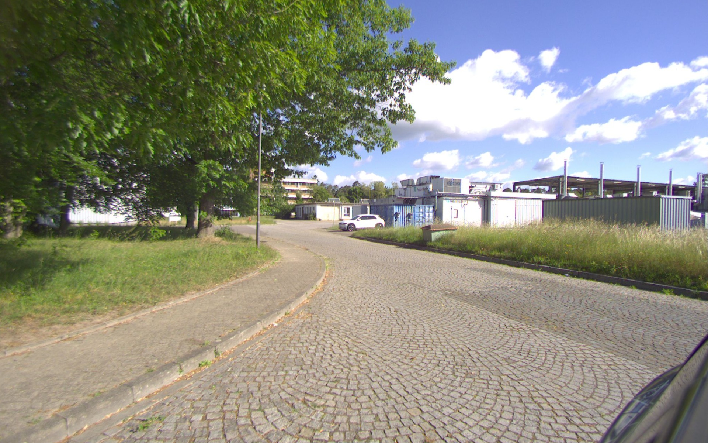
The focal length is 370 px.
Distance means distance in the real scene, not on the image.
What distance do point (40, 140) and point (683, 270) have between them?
489 inches

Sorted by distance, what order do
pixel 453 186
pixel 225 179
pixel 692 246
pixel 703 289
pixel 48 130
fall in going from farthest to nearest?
pixel 453 186 > pixel 225 179 > pixel 692 246 > pixel 703 289 > pixel 48 130

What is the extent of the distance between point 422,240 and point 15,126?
17.3 meters

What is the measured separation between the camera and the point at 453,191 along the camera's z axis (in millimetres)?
39356

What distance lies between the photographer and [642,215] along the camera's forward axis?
54.2 feet

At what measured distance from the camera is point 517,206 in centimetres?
4186

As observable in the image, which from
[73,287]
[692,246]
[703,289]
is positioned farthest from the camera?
[692,246]

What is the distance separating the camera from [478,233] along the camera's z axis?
54.1 feet

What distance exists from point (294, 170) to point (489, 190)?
27749mm

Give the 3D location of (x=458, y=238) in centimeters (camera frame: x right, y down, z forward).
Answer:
(510, 94, 1709)

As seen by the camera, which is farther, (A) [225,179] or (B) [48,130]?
(A) [225,179]

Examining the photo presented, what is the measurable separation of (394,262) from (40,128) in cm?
965

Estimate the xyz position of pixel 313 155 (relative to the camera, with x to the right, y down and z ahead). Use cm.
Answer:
(-158, -267, 1643)

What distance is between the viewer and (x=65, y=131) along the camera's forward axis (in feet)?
12.7

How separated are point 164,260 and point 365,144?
1150 cm

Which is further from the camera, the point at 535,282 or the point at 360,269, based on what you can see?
the point at 360,269

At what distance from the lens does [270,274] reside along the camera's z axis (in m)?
8.53

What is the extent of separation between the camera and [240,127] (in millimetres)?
6226

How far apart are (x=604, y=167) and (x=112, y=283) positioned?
200 ft

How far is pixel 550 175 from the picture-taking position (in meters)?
51.8

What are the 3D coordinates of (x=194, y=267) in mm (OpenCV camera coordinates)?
(-3361, 1047, 7964)

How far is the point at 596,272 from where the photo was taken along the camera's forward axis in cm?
1026

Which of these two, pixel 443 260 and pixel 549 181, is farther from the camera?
pixel 549 181
